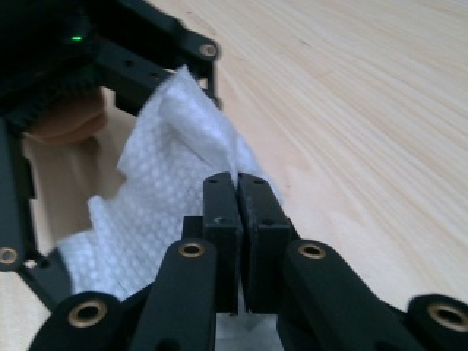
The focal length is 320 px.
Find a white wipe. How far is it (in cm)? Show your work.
Location: (185, 144)
Edge pixels: (66, 265), (226, 120)
Apparent span = √((226 − 66)² + (265 − 120)²) = 216 px
Actual span ≈ 6.5 cm
Distance from the camera = focal length × actual span ÷ apparent span = 320 × 6.5 ÷ 216 = 9.6 cm
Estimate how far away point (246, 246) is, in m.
0.077
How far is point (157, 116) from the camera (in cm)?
10.0
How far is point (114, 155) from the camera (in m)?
0.196
